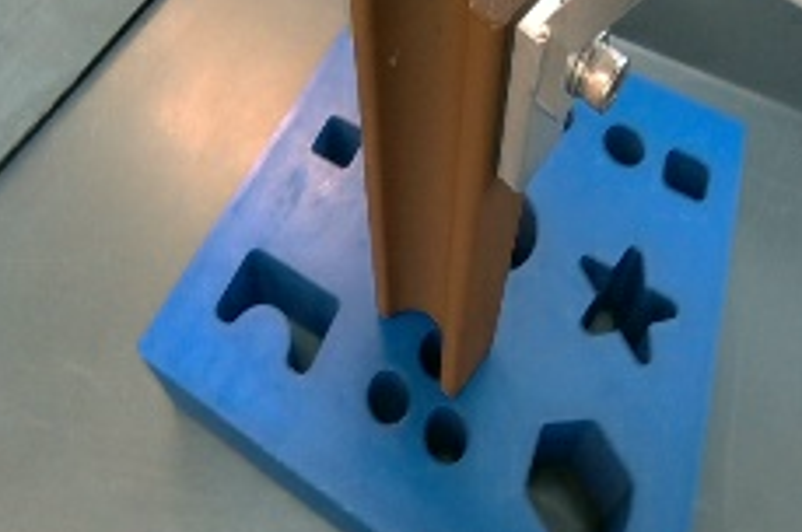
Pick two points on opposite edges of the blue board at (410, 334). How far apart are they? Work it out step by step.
Real span ≈ 23.7 cm
Edge pixels: (169, 301), (713, 377)
Span in pixels = √((713 - 169)² + (377 - 301)²) = 549 px
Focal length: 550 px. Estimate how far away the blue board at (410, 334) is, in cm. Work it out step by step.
Depth = focal length × real span / span in pixels = 550 × 23.7 / 549 = 23.7 cm
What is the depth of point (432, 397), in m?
0.224
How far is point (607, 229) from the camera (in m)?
0.263
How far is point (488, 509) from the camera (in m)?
0.205
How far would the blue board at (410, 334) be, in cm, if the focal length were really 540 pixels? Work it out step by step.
Depth = focal length × real span / span in pixels = 540 × 23.7 / 549 = 23.3 cm
